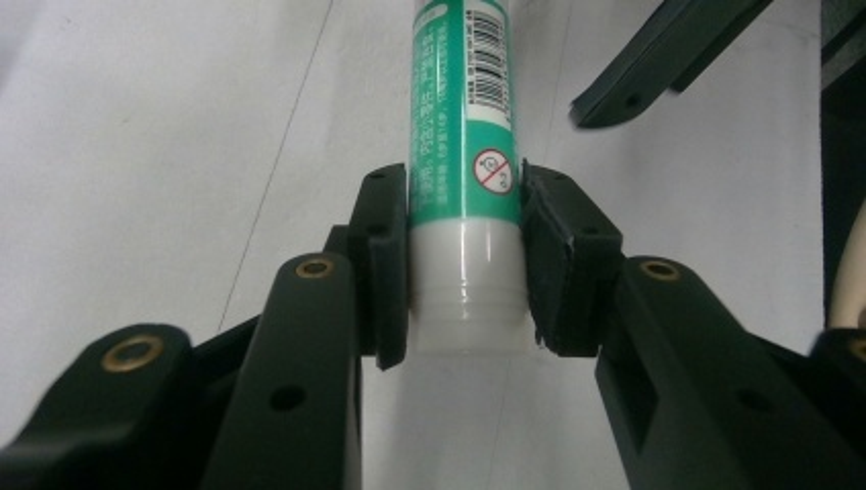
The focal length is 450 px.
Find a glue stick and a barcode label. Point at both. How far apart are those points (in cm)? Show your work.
Glue stick: pixel (466, 264), depth ≈ 8.3 cm
Barcode label: pixel (489, 101), depth ≈ 8.9 cm
Difference in the image plane ≈ 3.3 cm
Depth difference = 8.9 - 8.3 = 0.6 cm
Straight-line distance = √(difference in the image plane² + depth difference²) = √(3.3² + 0.6²) = 3.4 cm
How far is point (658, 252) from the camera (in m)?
0.158
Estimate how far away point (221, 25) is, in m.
0.164
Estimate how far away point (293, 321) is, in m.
0.063
